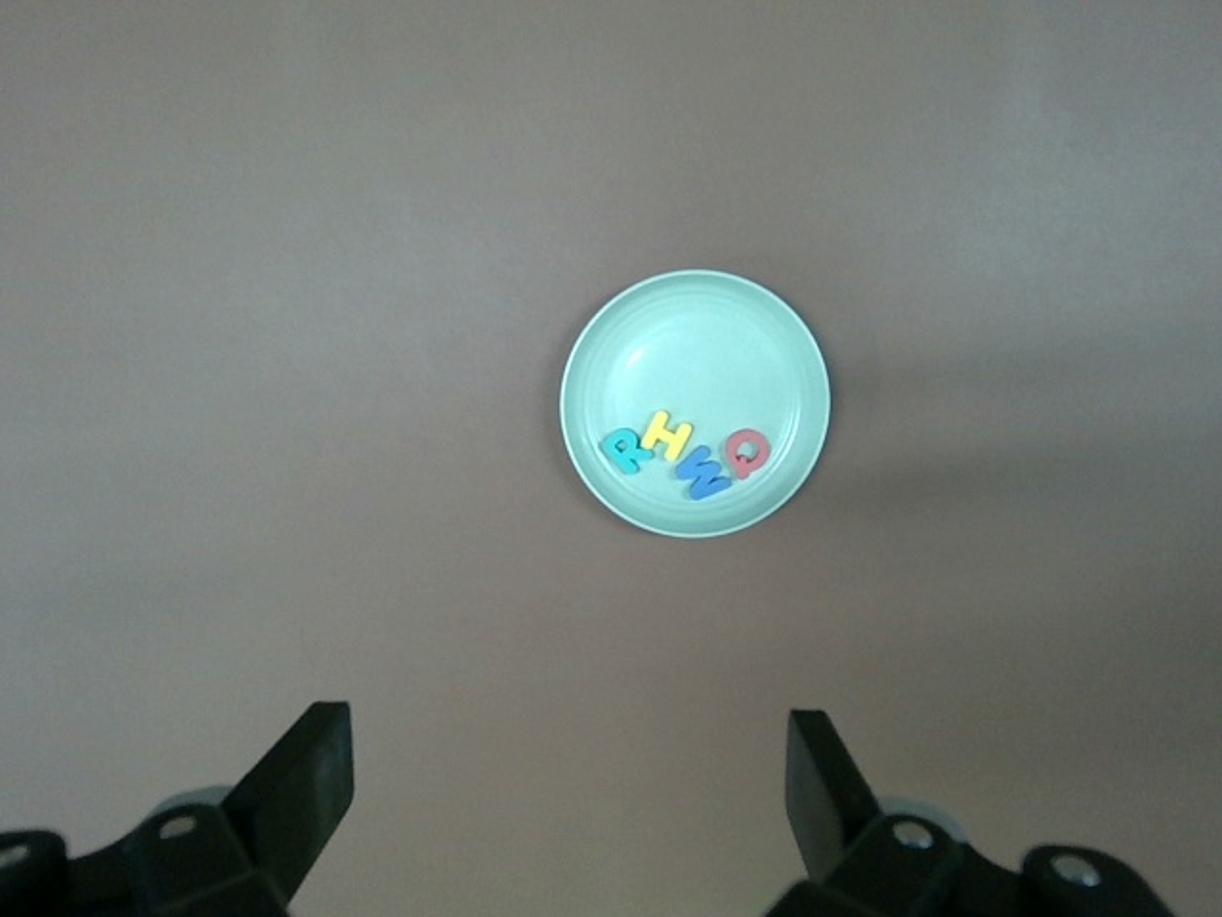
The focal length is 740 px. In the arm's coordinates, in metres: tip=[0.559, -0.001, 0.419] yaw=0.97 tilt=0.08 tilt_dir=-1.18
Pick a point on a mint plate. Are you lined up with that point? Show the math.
Mint plate: at (695, 344)
Spot straight below the gripper: (626, 465)
Error right in the image ≈ 0.055 m
Error up in the image ≈ 0.092 m
Image right, in the arm's axes = (cos(yaw), sin(yaw)) = (cos(0.97), sin(0.97)) = (0.565, 0.825)
Image up, in the arm's axes = (-sin(yaw), cos(yaw)) = (-0.825, 0.565)
Move = error right × image right + error up × image up = 0.055 × (0.565, 0.825) + 0.092 × (-0.825, 0.565) = (-0.045, 0.097) m
Target = tip + move = (0.559, -0.001) + (-0.045, 0.097) = (0.514, 0.096) m
Distance to move = √((-0.045)² + 0.097²) = 0.107 m
Lined up (within 0.02 m)? 0.107 ≥ 0.02, so no
